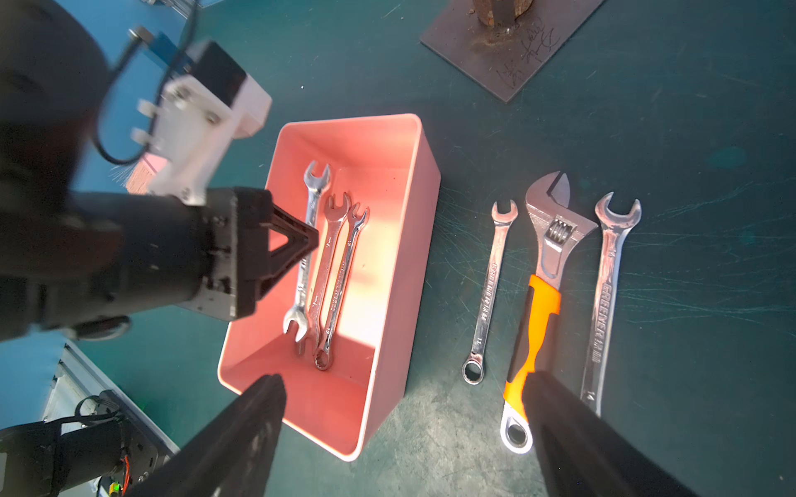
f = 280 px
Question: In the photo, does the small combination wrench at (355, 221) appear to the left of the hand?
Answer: yes

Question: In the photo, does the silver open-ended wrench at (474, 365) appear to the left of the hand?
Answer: no

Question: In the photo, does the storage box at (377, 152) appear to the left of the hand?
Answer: yes

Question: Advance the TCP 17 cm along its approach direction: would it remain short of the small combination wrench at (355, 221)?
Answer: yes

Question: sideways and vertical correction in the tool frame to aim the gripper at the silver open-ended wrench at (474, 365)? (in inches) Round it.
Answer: 3 in to the right / 4 in down

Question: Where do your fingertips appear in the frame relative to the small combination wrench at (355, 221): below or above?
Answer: below

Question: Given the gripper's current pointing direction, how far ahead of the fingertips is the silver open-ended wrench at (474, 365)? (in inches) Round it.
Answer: about 4 in

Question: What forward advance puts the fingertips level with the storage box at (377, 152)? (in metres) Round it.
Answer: about 0.23 m

